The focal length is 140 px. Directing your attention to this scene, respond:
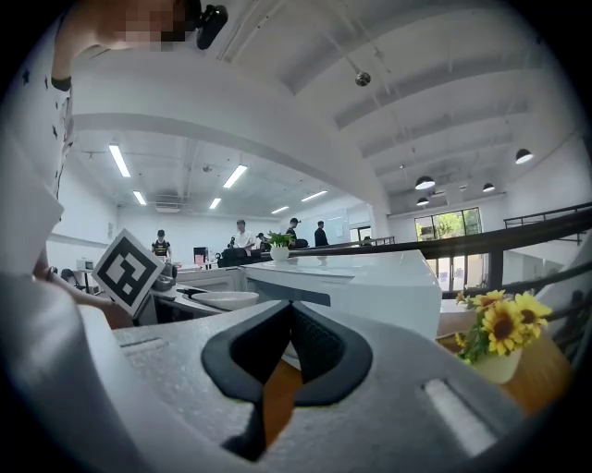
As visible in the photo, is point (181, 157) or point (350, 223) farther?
point (350, 223)

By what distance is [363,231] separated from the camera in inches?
183.27

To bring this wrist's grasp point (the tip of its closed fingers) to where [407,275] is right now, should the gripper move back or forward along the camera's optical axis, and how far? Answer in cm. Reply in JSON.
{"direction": "forward", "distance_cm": 2.7}

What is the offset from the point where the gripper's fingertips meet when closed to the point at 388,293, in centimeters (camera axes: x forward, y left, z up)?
(1.2, -10.4, -0.8)

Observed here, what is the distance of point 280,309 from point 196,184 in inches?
205.85

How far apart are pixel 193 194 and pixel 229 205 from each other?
1.434m

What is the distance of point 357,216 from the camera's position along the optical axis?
184.39 inches

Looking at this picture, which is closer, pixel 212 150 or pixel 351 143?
pixel 212 150

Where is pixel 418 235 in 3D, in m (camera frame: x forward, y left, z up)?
(4.230, -4.804, -0.097)

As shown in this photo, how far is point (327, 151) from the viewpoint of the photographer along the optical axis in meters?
2.331

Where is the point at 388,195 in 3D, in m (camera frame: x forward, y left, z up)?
(5.019, -3.982, 1.543)

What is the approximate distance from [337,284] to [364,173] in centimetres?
432.1

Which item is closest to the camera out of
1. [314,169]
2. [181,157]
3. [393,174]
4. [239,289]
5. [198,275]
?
[198,275]

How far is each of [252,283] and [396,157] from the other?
525.1cm

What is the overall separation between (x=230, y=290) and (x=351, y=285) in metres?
0.339

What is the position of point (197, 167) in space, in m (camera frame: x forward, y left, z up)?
(3.225, 2.600, 1.795)

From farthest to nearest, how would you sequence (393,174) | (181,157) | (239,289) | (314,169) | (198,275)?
(393,174) → (181,157) → (314,169) → (239,289) → (198,275)

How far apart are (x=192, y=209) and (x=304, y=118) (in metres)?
4.701

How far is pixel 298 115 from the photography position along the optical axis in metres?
1.898

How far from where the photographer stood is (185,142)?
2277mm

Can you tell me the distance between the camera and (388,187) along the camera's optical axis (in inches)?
190.46

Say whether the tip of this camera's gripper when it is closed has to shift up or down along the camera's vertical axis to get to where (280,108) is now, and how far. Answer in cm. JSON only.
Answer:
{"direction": "up", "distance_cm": 186.7}

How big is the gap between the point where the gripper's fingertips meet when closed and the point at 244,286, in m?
0.331

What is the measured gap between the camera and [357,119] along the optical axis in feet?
7.847

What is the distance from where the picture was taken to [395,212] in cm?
476.0

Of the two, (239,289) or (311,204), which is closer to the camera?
(239,289)

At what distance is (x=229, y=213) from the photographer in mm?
4900
